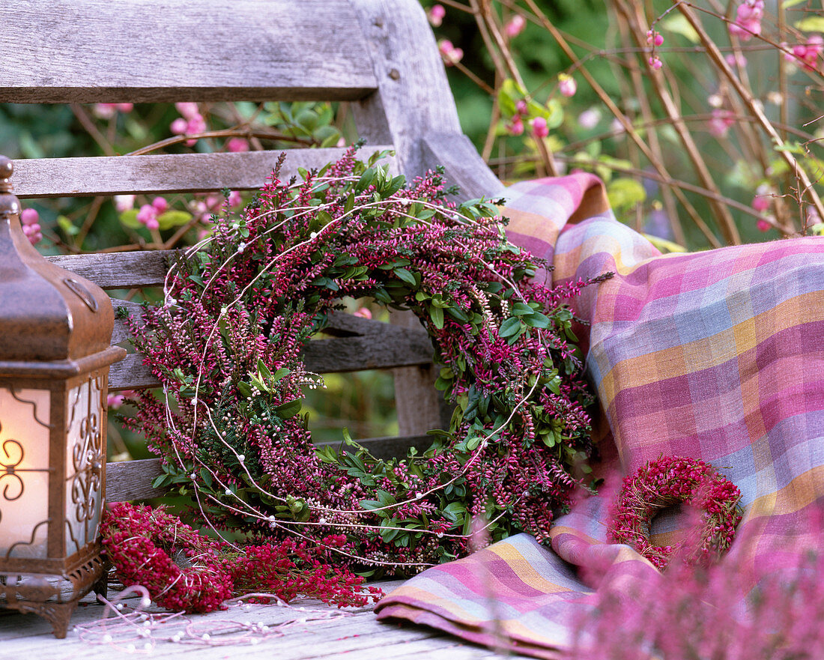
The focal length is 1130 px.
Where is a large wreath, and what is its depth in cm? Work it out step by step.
Location: (265, 370)
Endpoints: (133, 321), (588, 422)
Size in pixels = sqrt((588 - 133)^2 + (422 - 321)^2) = 466 px
Physical size: about 39.7 cm
Depth = focal length * physical size / size in pixels = 1130 * 39.7 / 466 = 96.3 cm
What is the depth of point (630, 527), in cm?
89.4
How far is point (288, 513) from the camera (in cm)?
92.5
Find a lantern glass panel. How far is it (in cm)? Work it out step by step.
Location: (84, 463)
Endpoints: (77, 550), (91, 376)
Size in pixels = sqrt((91 - 77)^2 + (550 - 376)^2) = 175 px
Physical size: about 12.8 cm
Depth = focal length * physical size / size in pixels = 1130 * 12.8 / 175 = 82.7 cm
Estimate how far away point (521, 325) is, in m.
0.976
